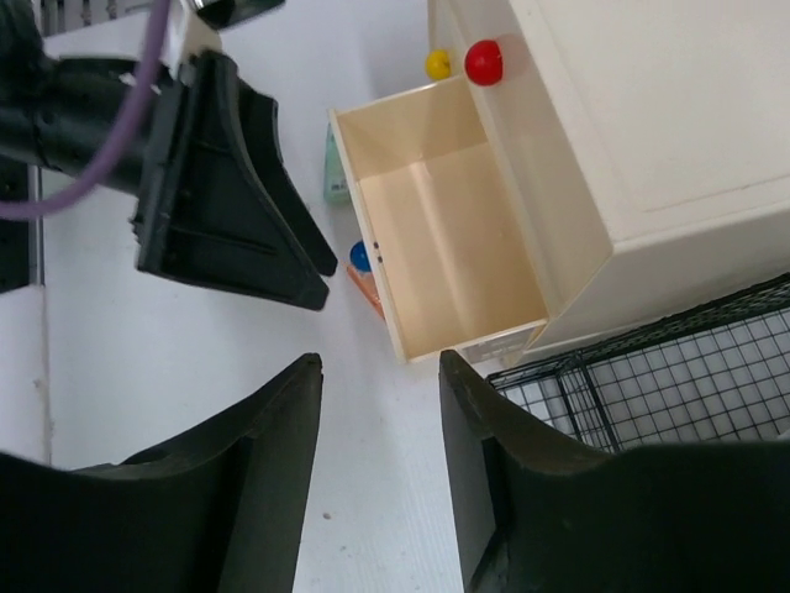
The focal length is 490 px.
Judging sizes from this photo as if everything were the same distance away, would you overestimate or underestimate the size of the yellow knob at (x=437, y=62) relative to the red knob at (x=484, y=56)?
underestimate
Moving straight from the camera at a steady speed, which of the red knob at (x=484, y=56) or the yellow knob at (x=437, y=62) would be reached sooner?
the red knob
